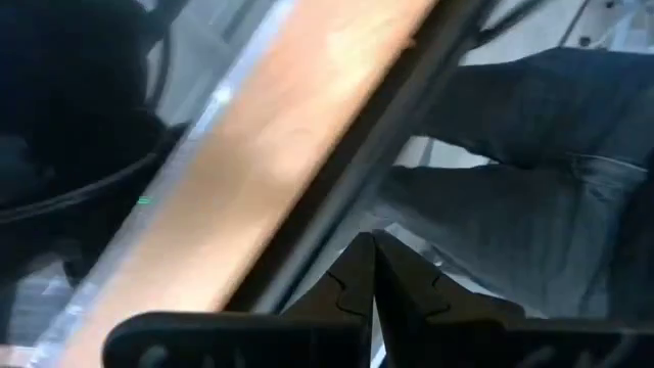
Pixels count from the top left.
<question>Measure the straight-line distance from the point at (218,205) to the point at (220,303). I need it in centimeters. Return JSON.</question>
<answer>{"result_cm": 3.7}</answer>
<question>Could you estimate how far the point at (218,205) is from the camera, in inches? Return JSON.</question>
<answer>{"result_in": 3.9}</answer>
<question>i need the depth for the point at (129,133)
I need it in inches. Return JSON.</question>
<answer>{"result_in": 3.1}</answer>
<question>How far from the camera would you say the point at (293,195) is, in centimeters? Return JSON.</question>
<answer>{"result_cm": 11.8}</answer>
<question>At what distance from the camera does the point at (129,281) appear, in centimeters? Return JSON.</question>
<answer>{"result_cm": 9.0}</answer>
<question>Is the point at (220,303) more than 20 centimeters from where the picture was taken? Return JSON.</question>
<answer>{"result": false}</answer>
